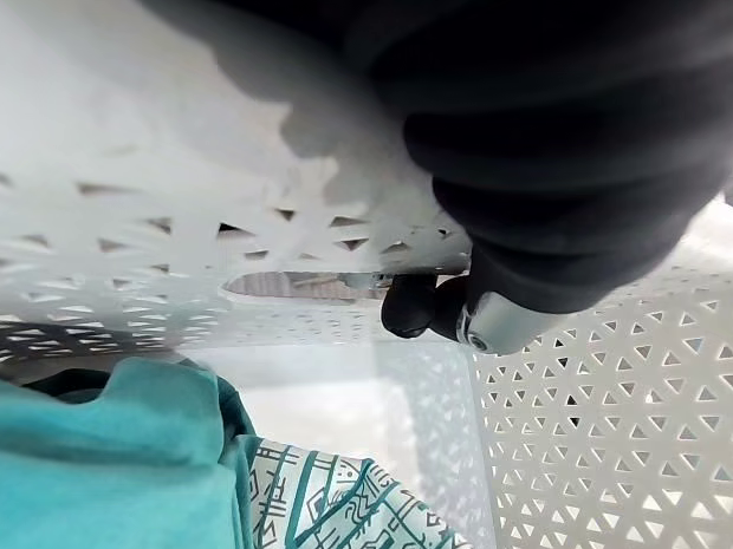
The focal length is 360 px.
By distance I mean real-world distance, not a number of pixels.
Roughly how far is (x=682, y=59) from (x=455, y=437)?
0.913 ft

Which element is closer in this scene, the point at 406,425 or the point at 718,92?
the point at 718,92

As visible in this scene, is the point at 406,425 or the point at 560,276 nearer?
the point at 560,276

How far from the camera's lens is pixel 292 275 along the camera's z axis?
0.123 metres

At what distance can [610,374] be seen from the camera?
0.594 ft

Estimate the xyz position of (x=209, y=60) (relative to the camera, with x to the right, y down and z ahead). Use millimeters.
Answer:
(-15, -21, 36)

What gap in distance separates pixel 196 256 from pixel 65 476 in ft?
0.219

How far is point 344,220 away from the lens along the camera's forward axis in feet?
0.225

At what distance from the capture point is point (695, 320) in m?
0.154

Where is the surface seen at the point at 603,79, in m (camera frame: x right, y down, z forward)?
(0.024, -0.020, 0.036)

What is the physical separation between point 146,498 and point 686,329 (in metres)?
0.216

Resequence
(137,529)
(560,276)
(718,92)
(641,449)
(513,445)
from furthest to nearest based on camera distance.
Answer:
(513,445) → (641,449) → (137,529) → (560,276) → (718,92)

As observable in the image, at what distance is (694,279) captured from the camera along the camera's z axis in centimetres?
14.3

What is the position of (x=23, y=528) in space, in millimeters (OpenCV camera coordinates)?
(-79, 58, 81)

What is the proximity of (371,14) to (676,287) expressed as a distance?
0.183 meters

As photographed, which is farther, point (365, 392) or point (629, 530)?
point (365, 392)

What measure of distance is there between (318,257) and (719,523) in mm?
202

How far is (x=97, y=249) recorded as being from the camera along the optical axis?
0.225ft

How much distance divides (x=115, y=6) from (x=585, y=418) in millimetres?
238

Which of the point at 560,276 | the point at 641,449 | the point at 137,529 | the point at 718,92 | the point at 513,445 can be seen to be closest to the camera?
the point at 718,92

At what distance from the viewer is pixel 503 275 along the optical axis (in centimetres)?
6.8

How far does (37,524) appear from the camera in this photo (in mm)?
83

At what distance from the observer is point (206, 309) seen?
0.126m
